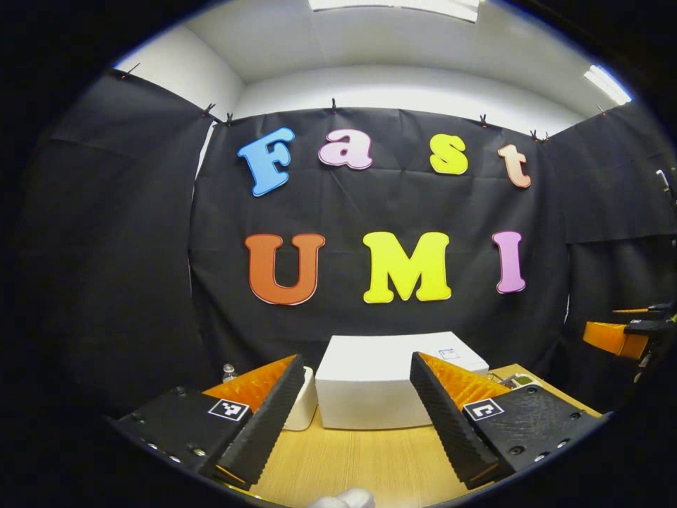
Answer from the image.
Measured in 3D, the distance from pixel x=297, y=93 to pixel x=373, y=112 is 437 mm.
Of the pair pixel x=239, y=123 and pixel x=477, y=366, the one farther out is pixel x=239, y=123.
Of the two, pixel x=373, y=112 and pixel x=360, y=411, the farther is pixel x=373, y=112.
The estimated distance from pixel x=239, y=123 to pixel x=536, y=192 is 1526 mm.
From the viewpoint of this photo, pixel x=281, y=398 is 93 mm away.
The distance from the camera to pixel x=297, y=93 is 884 mm.
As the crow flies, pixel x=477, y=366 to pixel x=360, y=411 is 287 mm.
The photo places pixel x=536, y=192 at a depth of 755 mm.
